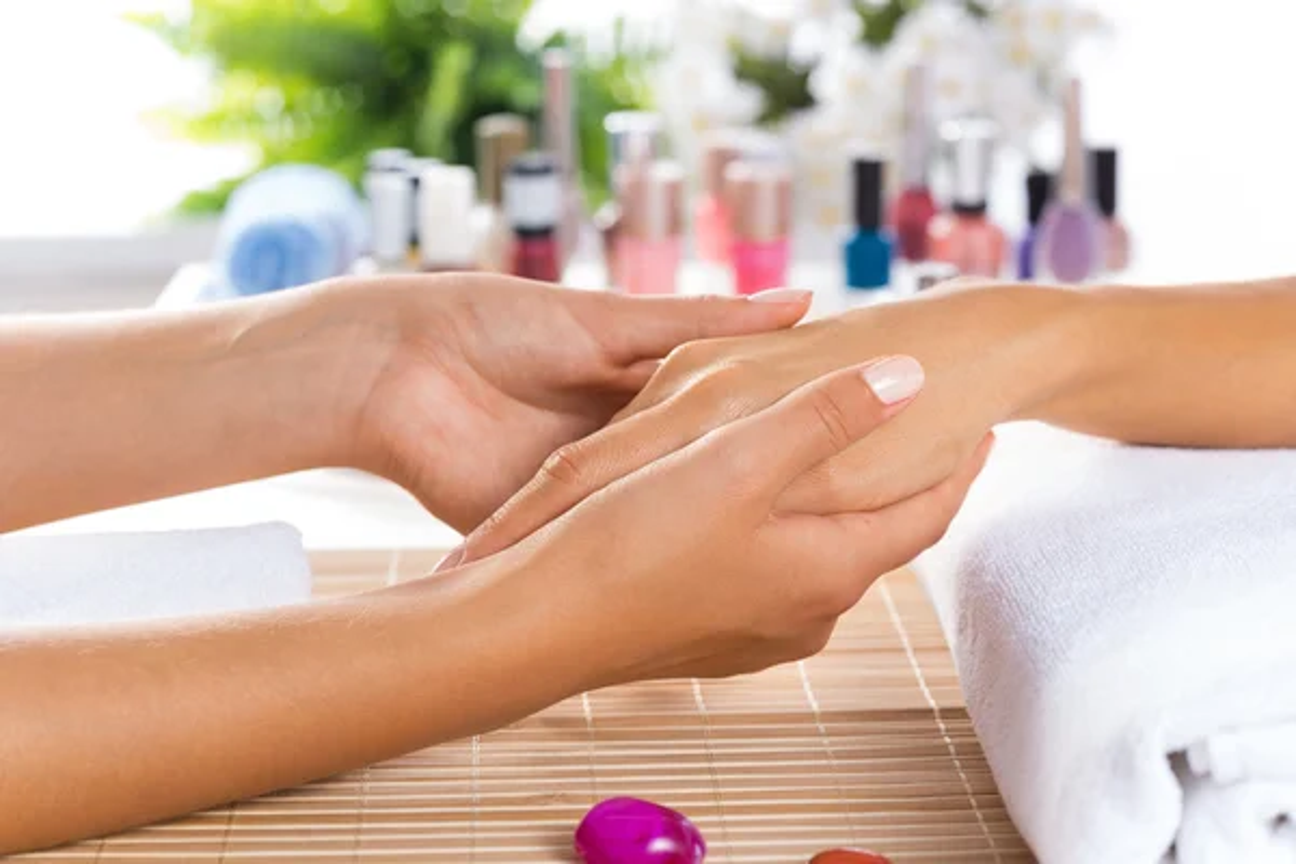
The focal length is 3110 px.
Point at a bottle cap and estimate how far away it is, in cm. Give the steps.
Position in the image: (916, 128)
Edge pixels: (914, 186), (919, 63)
Size in the image = √((919 - 914)² + (186 - 63)²) = 123 px
Actual size ≈ 6.0 cm
Distance = focal length × actual size / size in the image = 3110 × 6.0 / 123 = 151.7 cm
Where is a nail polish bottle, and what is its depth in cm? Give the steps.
Position in the image: (564, 145)
Edge pixels: (556, 48), (564, 264)
Size in the image = √((564 - 556)² + (264 - 48)²) = 216 px
Actual size ≈ 10.6 cm
Distance = focal length × actual size / size in the image = 3110 × 10.6 / 216 = 152.6 cm
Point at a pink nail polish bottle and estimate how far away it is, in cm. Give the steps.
Position in the image: (914, 171)
Edge pixels: (910, 260), (919, 65)
Size in the image = √((919 - 910)² + (260 - 65)²) = 195 px
Actual size ≈ 9.4 cm
Distance = focal length × actual size / size in the image = 3110 × 9.4 / 195 = 149.9 cm
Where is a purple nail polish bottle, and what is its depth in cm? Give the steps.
Position in the image: (1070, 212)
Edge pixels: (1065, 281), (1076, 81)
Size in the image = √((1076 - 1065)² + (281 - 81)²) = 200 px
Actual size ≈ 9.3 cm
Distance = focal length × actual size / size in the image = 3110 × 9.3 / 200 = 144.6 cm
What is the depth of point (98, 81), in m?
1.888
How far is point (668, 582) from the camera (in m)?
0.947
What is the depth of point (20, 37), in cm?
189.6
